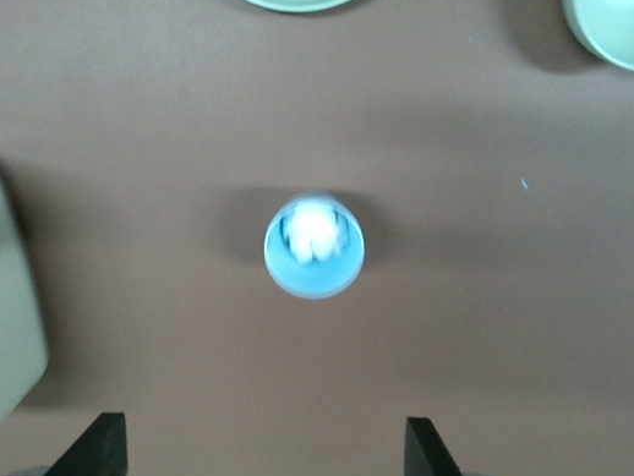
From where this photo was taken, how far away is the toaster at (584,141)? This photo doesn't show any toaster.
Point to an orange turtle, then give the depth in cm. I don't see the orange turtle anywhere in the frame.
how far between the surface at (22,93) and the surface at (180,1) Around 15.9 cm
Can you measure the surface at (96,156) to the pale cup at (316,246)? Around 21.4 cm
